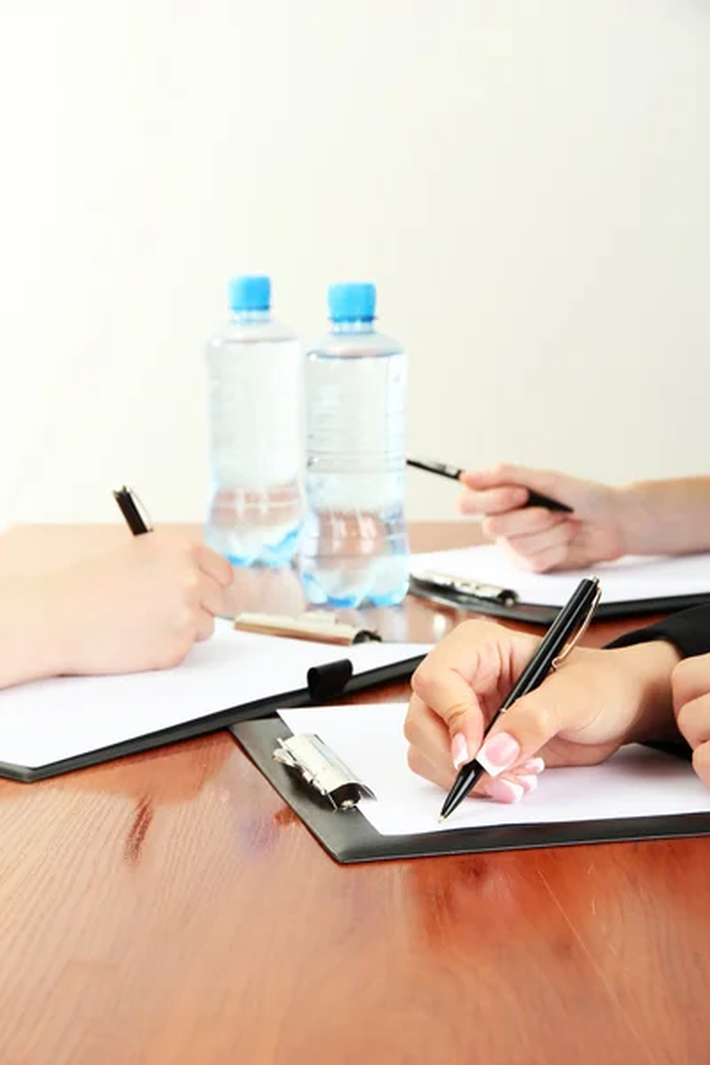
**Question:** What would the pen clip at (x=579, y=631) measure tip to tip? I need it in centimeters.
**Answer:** about 4.5 centimeters

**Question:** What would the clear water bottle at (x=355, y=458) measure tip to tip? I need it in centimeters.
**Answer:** about 22.3 centimeters

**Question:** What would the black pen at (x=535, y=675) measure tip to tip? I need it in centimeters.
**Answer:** about 13.8 centimeters

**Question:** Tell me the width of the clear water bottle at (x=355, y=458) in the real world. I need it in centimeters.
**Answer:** about 6.7 centimeters

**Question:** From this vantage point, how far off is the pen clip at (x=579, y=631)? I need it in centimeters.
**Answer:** about 108.2 centimeters

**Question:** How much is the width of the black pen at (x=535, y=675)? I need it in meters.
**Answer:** about 0.010 meters

